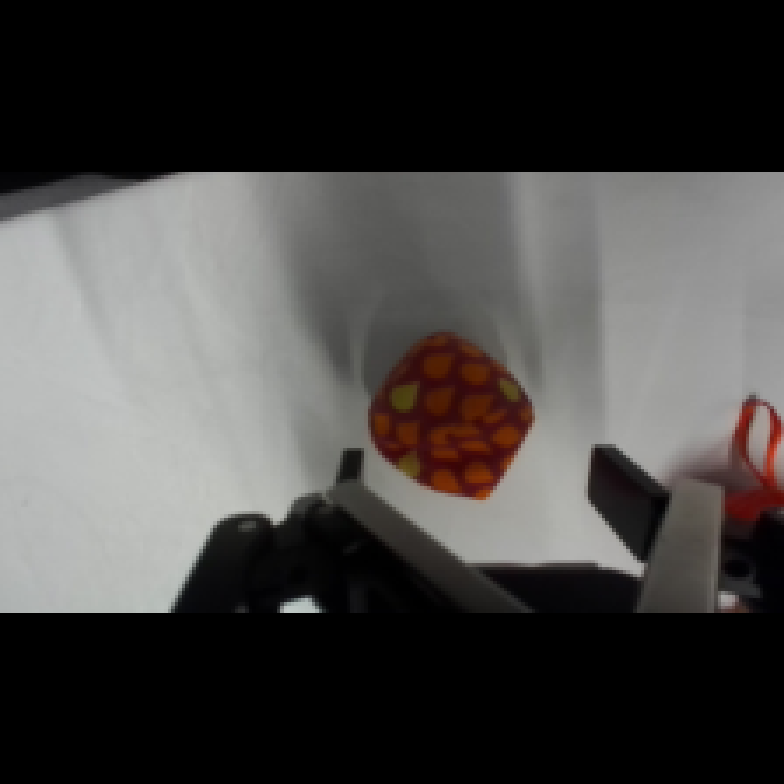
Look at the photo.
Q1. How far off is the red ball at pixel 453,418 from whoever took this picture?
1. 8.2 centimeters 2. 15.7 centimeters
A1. 2. 15.7 centimeters

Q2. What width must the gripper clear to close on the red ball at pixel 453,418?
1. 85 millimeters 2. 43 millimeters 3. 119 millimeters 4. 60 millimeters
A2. 4. 60 millimeters

